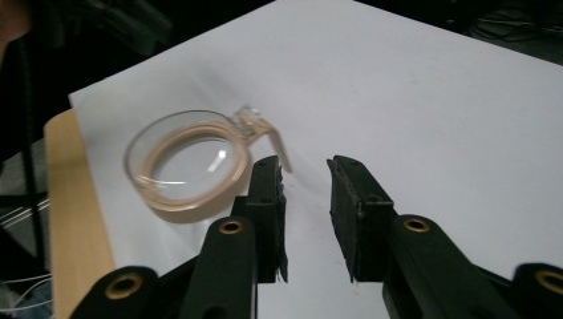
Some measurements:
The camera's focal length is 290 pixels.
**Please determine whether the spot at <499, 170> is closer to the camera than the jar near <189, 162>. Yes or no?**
No.

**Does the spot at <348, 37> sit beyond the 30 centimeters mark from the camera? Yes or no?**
Yes.

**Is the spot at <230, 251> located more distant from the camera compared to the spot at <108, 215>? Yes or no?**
No.

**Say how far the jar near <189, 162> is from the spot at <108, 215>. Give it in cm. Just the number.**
15.5

